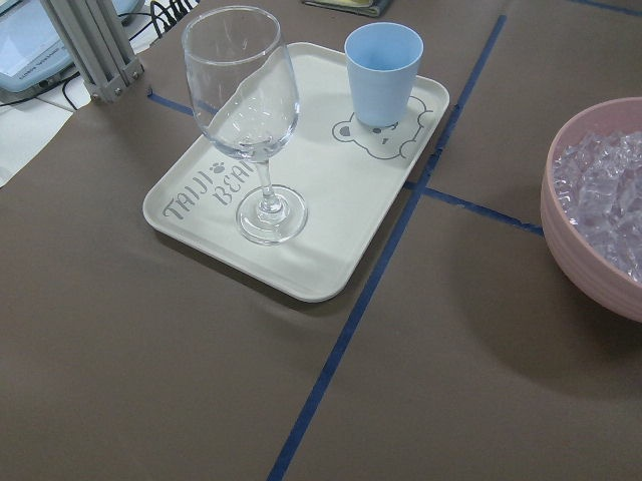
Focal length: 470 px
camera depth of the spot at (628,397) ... 36cm.
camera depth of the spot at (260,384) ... 38cm.
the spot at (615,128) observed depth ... 40cm.
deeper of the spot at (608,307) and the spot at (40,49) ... The spot at (40,49).
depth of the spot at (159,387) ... 38cm.
